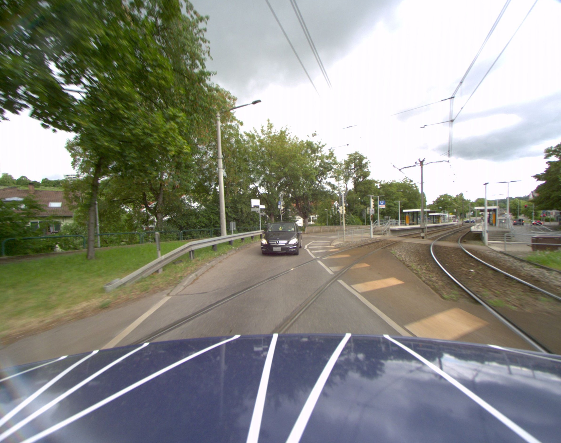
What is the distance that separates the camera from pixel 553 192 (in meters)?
39.9

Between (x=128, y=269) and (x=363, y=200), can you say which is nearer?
(x=128, y=269)

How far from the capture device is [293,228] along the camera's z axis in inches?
526

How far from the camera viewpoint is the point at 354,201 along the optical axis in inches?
1733

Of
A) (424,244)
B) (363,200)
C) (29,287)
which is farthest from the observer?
(363,200)

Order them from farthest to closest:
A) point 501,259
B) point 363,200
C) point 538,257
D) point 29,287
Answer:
point 363,200 > point 501,259 > point 538,257 > point 29,287

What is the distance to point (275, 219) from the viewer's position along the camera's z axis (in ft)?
97.1

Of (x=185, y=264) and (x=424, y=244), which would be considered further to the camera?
(x=424, y=244)

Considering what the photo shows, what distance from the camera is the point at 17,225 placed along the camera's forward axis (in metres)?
10.7

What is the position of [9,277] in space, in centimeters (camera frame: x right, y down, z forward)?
(-740, 154, 567)

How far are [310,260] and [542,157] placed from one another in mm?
50127

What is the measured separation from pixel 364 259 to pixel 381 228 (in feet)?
67.0

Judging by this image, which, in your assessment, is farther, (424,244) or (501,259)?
(424,244)

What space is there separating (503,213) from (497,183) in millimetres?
2598

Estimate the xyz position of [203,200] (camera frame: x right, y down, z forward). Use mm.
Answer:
(-7926, -2164, 21924)

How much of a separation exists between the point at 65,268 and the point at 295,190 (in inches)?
964

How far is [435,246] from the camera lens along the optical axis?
14.7 meters

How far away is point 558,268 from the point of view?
7.04m

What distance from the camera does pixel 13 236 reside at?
33.3 ft

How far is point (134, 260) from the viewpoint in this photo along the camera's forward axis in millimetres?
8027

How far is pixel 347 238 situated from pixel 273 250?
11.9 metres

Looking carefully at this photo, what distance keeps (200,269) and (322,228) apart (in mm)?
26709

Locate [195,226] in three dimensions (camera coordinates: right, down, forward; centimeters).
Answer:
(-760, 48, 1909)
